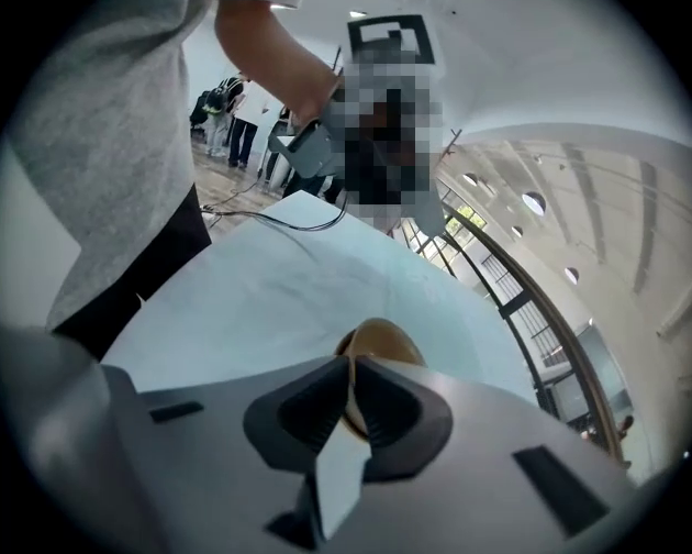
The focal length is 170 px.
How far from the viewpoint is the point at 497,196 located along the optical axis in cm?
387.1

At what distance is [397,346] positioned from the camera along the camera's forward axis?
0.159 m

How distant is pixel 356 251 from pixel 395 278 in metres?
0.112

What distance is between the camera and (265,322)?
0.180 metres

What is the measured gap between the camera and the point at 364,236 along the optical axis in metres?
0.460

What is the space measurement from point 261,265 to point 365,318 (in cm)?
17.5

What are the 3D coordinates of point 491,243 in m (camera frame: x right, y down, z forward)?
(1.024, -0.233, 0.931)

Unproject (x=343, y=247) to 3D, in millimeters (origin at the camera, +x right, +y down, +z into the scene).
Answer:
(-6, -65, 366)

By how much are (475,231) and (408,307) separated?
1.295 meters

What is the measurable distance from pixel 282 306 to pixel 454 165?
665.4cm

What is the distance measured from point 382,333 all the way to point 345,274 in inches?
6.41

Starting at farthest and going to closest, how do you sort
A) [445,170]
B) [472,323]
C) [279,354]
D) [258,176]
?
1. [445,170]
2. [258,176]
3. [472,323]
4. [279,354]

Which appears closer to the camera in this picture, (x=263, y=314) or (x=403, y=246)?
(x=263, y=314)

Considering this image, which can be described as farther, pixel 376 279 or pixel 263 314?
pixel 376 279

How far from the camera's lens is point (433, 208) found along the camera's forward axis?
124 millimetres

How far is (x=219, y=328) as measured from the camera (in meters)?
0.150

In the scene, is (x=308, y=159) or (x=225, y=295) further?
(x=225, y=295)

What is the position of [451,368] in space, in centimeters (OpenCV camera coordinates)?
(19.0, 16.7, 24.8)

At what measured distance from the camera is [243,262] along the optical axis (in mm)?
222

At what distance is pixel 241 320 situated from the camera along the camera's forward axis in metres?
0.168

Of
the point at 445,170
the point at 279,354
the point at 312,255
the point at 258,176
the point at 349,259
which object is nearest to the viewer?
the point at 279,354

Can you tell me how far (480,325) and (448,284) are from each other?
0.564 ft

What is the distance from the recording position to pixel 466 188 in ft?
14.774
